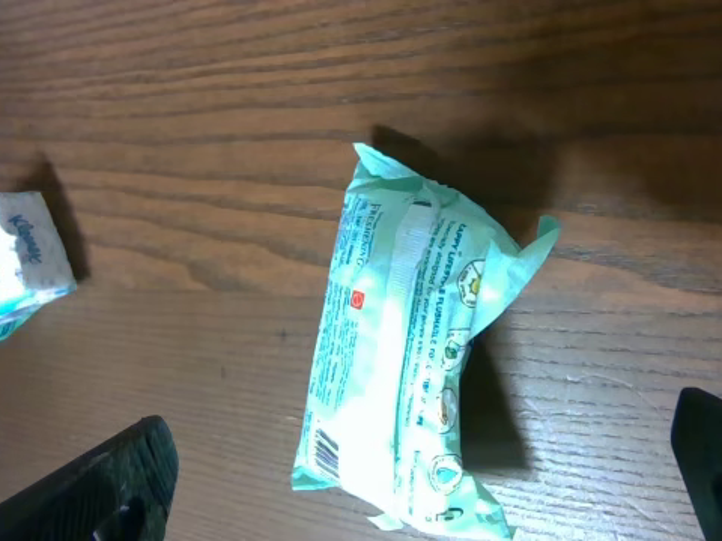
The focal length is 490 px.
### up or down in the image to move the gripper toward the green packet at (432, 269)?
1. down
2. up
2

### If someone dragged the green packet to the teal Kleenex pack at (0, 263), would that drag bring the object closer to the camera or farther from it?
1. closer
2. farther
2

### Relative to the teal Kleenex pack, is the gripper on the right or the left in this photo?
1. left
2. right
2

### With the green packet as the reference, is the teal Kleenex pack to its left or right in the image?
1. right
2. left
2

